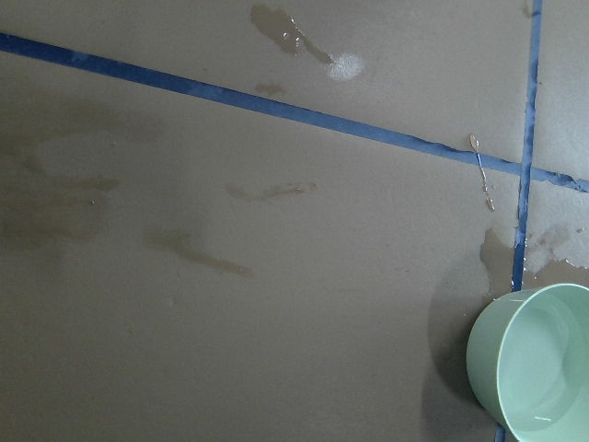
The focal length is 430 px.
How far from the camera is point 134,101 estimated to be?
0.256m

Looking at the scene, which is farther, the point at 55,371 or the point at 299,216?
the point at 299,216

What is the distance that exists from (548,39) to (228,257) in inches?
12.74

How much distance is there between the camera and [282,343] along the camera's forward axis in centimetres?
27.7

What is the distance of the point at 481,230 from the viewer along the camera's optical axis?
0.329 m

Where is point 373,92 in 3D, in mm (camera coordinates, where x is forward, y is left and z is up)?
(305, -56, 93)

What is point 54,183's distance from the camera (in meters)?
0.241

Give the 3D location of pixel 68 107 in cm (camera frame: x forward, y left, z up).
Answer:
(24.4, 12.9, 6.6)

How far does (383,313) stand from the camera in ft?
0.985

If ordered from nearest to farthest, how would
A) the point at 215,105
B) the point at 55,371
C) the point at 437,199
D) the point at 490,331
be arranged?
the point at 55,371 → the point at 215,105 → the point at 490,331 → the point at 437,199

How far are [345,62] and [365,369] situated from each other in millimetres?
214

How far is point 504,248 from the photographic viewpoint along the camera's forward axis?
1.100 ft

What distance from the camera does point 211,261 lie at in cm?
26.5

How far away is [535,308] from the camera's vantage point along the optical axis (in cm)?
33.0

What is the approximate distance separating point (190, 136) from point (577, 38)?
1.135 ft

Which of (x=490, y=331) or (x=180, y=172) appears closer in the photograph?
(x=180, y=172)

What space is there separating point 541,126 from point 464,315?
17.1cm

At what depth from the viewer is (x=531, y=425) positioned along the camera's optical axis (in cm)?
31.7

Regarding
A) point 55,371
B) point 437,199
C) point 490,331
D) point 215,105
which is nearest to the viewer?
point 55,371

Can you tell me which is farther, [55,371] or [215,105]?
[215,105]

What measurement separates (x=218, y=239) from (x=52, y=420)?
135 millimetres

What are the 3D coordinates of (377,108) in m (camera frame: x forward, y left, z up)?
(0.306, -0.059, 0.082)

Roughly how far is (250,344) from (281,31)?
206 millimetres
